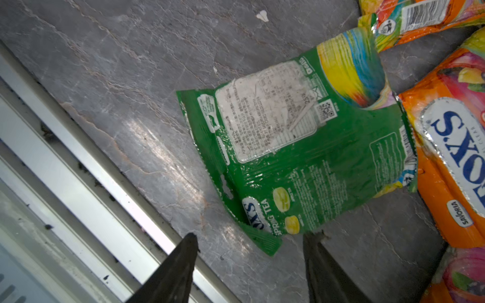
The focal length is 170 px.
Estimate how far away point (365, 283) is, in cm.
15.7
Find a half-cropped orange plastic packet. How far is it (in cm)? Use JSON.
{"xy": [443, 104], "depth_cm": 12.8}
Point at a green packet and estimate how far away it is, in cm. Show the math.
Pixel: (300, 130)
Edge pixels: (211, 178), (396, 102)
Span in pixels = sqrt((396 - 211)**2 + (178 - 102)**2) = 200 px
True span ~ 14.0 cm
Distance from the camera = focal length * true span / span in pixels = 170 * 14.0 / 200 = 11.9 cm
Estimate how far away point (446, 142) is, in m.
0.13
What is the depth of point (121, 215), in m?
0.14
